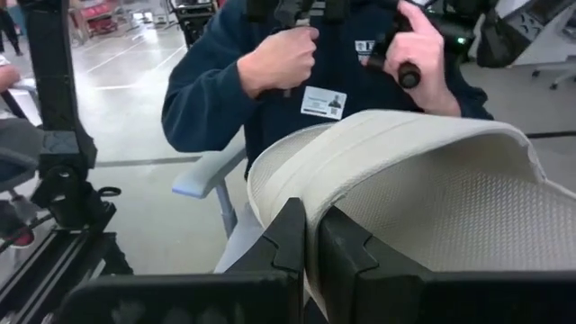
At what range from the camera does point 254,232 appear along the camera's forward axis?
71.8 cm

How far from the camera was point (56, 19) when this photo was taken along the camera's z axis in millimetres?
360

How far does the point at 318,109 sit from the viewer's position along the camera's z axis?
0.654 m

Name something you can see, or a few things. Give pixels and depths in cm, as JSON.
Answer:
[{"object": "grey slide", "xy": [422, 188], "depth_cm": 14.0}, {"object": "badge", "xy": [323, 102], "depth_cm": 64.8}]

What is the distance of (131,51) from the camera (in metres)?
4.575

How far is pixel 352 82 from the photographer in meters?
0.628

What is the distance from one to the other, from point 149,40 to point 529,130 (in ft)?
17.962

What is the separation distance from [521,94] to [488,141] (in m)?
3.606

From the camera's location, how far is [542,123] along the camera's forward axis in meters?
2.373

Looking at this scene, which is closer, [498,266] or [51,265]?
[498,266]

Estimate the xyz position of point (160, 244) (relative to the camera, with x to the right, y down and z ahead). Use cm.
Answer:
(-65.5, 43.4, 151.3)

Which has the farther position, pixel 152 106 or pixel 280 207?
pixel 152 106

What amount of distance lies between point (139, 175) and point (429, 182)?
2189 millimetres

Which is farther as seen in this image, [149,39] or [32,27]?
[149,39]

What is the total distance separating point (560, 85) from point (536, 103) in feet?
1.937

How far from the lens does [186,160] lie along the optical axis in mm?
2158

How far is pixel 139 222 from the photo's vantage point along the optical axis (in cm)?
165.6

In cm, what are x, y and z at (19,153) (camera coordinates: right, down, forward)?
(-110.4, -3.0, 119.4)
